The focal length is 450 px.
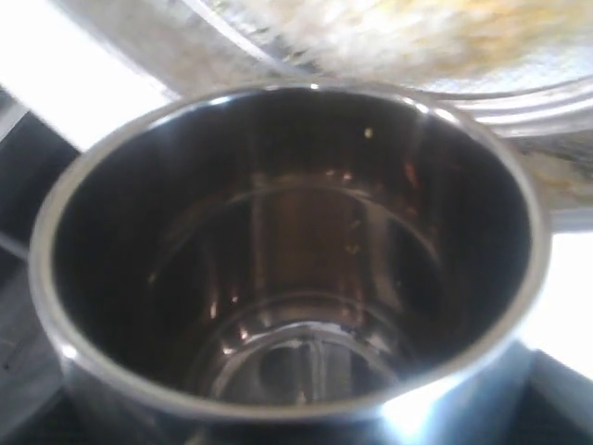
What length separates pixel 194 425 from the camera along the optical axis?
0.058m

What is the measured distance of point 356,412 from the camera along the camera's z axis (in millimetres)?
59

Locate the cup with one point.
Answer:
(278, 260)
